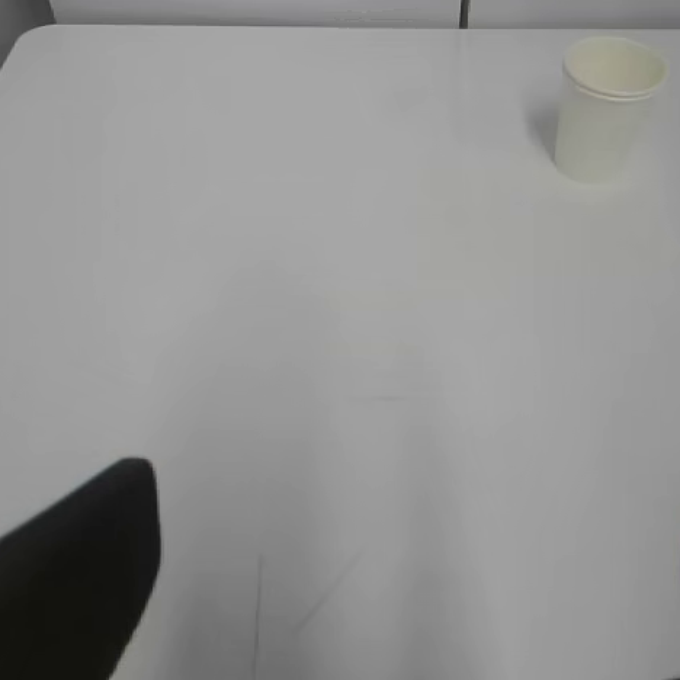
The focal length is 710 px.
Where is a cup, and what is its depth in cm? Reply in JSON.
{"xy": [596, 134], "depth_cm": 49.8}
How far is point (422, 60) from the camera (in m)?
0.640
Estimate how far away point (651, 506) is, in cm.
36.8
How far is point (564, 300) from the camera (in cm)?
45.8
